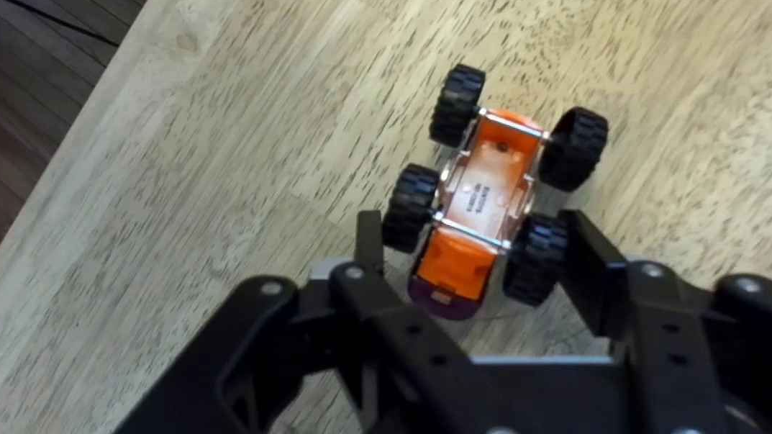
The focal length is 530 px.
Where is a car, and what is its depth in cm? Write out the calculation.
Pixel: (462, 222)
Opposite edges: (445, 318), (519, 114)
Size in the image = √((519 - 445)² + (318 - 114)²) = 217 px
True size ≈ 7.0 cm
Depth = focal length · true size / size in the image = 530 · 7.0 / 217 = 17.1 cm
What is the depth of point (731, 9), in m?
0.19
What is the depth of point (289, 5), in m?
0.22
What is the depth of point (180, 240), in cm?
22.8
